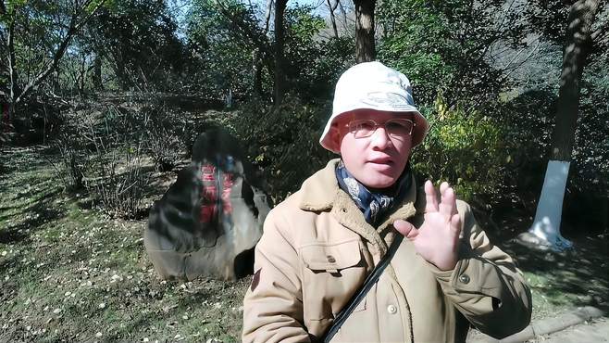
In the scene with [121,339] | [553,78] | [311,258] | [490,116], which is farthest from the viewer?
[553,78]

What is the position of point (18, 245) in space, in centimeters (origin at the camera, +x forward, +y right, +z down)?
(570, -337, 87)

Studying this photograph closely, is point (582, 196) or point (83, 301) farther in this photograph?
point (582, 196)

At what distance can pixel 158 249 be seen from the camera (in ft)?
15.9

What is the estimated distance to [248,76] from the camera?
13.8m

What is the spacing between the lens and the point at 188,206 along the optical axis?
202 inches

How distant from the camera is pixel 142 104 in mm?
8148

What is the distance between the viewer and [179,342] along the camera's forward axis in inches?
155

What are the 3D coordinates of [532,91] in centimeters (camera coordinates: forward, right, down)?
(855, 403, -141)

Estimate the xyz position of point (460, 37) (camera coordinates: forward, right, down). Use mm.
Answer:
(9672, 3118, -2674)

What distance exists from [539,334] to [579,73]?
358cm

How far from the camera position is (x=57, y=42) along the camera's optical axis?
8.91m

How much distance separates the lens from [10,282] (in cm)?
493

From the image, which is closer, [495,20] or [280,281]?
[280,281]

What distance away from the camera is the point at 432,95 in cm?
946

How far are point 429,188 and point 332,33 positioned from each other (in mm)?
21520

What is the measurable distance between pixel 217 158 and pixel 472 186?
2994 millimetres

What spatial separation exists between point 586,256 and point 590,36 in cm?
278

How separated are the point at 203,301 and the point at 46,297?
1.52m

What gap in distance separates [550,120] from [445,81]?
2177 mm

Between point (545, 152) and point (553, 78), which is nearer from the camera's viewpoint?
point (545, 152)

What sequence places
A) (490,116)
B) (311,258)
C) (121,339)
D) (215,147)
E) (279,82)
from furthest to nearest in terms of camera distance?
(279,82) → (490,116) → (215,147) → (121,339) → (311,258)

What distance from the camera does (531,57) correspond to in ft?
45.1
